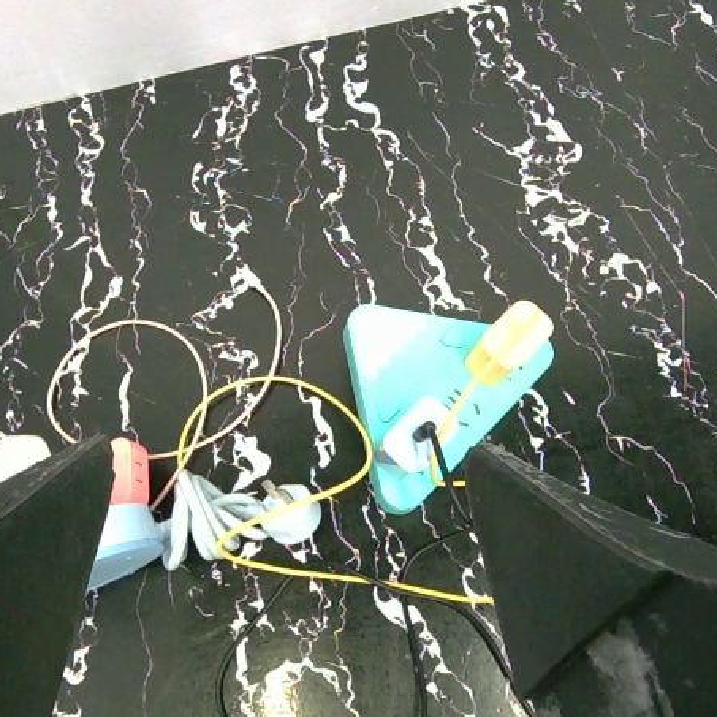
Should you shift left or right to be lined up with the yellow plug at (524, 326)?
right

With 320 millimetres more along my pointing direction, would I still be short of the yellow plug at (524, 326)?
No.

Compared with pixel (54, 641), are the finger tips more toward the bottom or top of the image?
Top.

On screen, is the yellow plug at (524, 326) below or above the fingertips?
Above.

